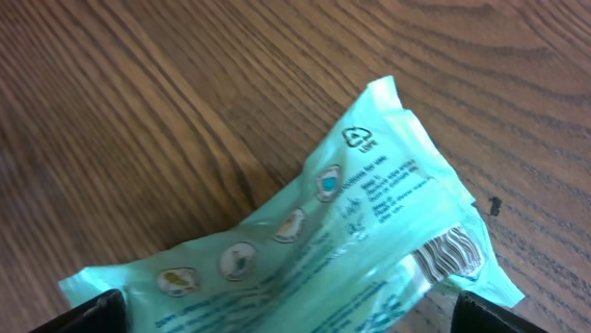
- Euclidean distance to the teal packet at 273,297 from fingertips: 0.005 m
